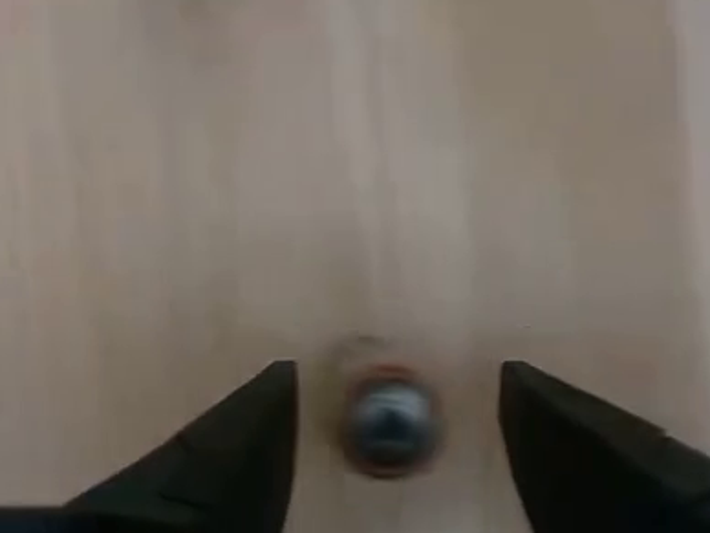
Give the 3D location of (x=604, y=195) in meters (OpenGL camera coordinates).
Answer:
(0.046, 0.013, -0.109)

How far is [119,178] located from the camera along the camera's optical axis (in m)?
0.105

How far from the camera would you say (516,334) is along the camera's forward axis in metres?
0.107

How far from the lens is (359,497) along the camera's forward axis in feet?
0.342

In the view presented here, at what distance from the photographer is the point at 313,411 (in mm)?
105

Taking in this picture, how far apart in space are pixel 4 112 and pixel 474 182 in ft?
0.280

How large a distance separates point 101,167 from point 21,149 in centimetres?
1.5

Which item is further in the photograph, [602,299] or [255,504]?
[602,299]

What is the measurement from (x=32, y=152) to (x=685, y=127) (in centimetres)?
11.9

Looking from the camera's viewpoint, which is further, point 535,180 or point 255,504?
point 535,180

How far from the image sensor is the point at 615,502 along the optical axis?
69 millimetres

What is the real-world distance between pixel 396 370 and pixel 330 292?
1.8 centimetres

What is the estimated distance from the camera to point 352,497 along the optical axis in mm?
104

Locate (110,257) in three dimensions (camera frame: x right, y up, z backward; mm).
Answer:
(-43, 2, -105)

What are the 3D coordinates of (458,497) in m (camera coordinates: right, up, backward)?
(0.018, -0.041, -0.105)

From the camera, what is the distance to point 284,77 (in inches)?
4.23

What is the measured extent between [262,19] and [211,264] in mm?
45

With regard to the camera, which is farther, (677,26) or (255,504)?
(677,26)

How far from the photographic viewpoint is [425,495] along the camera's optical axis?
10.5 centimetres

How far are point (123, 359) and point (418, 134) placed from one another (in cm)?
6.6

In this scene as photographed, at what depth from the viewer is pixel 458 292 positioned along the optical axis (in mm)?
107
